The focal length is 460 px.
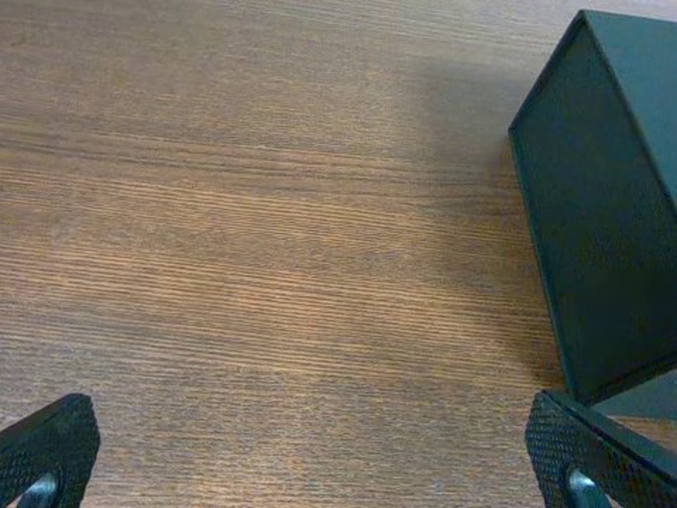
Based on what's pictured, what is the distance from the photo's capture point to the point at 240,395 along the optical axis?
0.191 metres

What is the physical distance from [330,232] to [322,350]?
0.066 m

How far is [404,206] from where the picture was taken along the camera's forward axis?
261 millimetres

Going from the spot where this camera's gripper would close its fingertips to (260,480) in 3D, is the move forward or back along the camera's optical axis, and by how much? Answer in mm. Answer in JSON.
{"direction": "forward", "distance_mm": 81}

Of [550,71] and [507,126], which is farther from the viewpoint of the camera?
[507,126]

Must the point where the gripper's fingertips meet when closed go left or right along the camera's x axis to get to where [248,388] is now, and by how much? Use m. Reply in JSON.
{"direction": "left", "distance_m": 0.033}

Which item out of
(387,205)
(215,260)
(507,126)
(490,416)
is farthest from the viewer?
(507,126)

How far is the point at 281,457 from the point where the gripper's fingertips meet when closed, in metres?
0.100

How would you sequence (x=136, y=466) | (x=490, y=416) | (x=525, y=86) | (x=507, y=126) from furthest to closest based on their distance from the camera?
1. (x=525, y=86)
2. (x=507, y=126)
3. (x=490, y=416)
4. (x=136, y=466)

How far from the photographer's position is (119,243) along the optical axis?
0.725 feet

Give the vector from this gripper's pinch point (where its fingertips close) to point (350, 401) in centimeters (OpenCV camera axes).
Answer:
(1.1, 3.0, 10.3)

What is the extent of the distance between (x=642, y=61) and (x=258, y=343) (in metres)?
0.220

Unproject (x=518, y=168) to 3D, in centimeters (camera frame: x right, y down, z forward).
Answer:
(11.0, -5.2, 28.6)

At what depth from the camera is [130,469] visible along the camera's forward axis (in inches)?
6.69

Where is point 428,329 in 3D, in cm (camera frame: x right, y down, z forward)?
(4.3, 3.6, 22.2)

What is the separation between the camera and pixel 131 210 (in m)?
0.232

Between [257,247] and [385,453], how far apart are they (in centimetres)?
11.3

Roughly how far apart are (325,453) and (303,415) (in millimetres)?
17

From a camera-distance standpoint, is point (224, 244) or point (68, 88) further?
point (68, 88)

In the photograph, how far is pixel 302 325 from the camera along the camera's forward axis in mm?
213

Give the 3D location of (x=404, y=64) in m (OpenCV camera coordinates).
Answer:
(0.047, -0.137, 0.334)

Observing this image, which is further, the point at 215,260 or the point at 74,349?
the point at 215,260

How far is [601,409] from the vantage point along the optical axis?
203mm

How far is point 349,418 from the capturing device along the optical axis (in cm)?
19.4

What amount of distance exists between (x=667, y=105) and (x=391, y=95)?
0.521 ft

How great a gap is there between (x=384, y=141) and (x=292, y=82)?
7.6 cm

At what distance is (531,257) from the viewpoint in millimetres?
255
